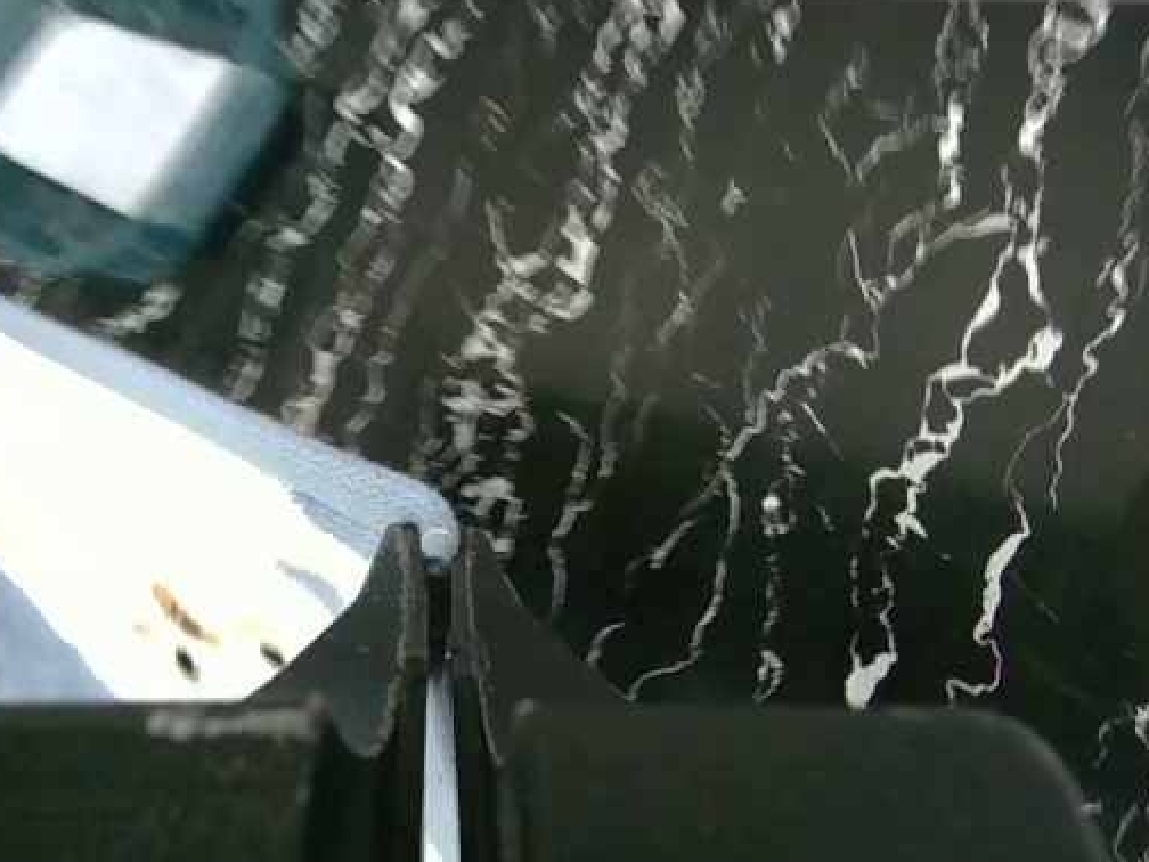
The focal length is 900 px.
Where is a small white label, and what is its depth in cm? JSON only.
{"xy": [101, 103], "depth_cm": 65.0}
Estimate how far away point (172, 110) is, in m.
0.617
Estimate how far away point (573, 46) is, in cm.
53.0
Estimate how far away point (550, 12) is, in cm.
54.4
